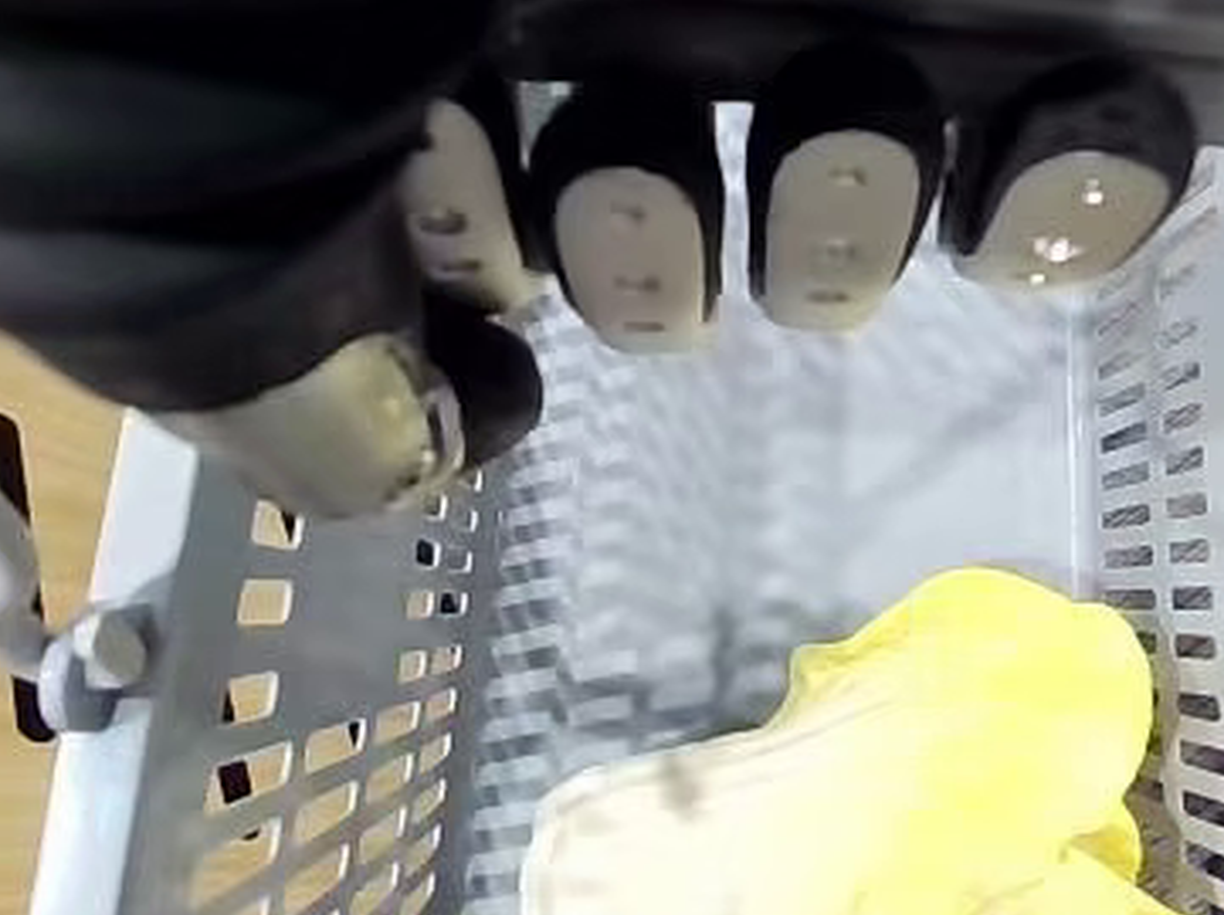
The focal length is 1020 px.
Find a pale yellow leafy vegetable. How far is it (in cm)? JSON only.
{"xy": [920, 831], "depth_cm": 27.5}
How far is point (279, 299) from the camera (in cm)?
6.8
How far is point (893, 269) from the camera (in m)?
0.096
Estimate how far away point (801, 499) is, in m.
0.352
